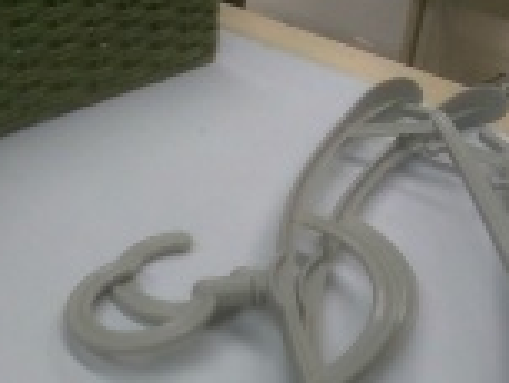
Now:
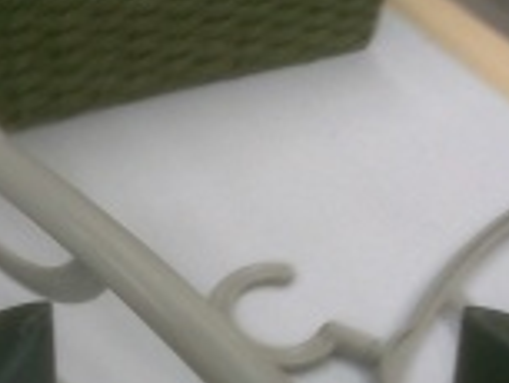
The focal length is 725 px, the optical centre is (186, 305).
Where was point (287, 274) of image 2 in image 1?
[184, 242]
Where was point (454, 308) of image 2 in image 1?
[362, 242]
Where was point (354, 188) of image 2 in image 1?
[235, 167]
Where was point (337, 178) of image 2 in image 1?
[217, 162]
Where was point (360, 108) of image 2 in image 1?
[222, 105]
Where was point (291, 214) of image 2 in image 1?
[180, 199]
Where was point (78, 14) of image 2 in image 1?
out of view
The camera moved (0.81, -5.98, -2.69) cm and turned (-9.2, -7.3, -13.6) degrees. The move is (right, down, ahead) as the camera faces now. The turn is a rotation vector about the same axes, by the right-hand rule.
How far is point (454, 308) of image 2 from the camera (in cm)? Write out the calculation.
In image 1: (362, 242)
Lens distortion: small
Without the rotation = (362, 242) rotated by (9.2, 7.3, 13.6) degrees = (493, 176)
Disparity in y = 176 - 308 = -132 px
Pixels from centre = 176 - 305 = -129 px
Depth = (focal length * move down - pixels from centre * move ahead) / disparity = (725 * (-5.98) - (-129) * (-2.69)) / (-132) = (-4335.5 - 347.01) / (-132) = -4682.51 / (-132) = 35.5 cm
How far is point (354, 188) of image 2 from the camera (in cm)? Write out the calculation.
In image 1: (235, 167)
Lens distortion: small
Without the rotation = (235, 167) rotated by (9.2, 7.3, 13.6) degrees = (380, 66)
Disparity in y = 66 - 188 = -122 px
Pixels from centre = 66 - 305 = -239 px
Depth = (focal length * move down - pixels from centre * move ahead) / disparity = (725 * (-5.98) - (-239) * (-2.69)) / (-122) = (-4335.5 - 642.91) / (-122) = -4978.41 / (-122) = 40.8 cm
